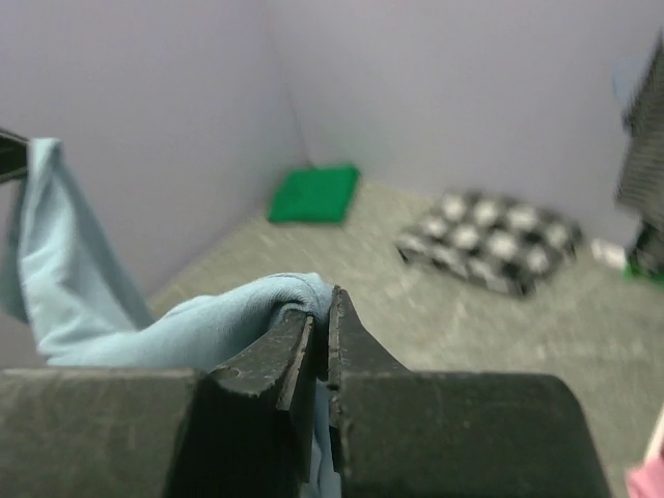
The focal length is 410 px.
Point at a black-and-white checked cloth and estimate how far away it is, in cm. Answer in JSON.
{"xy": [501, 243], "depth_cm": 78.1}
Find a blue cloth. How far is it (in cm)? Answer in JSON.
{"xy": [67, 287], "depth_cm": 27.2}
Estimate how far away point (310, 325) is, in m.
0.106
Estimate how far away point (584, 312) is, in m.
0.686
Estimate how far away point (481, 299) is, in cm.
74.8
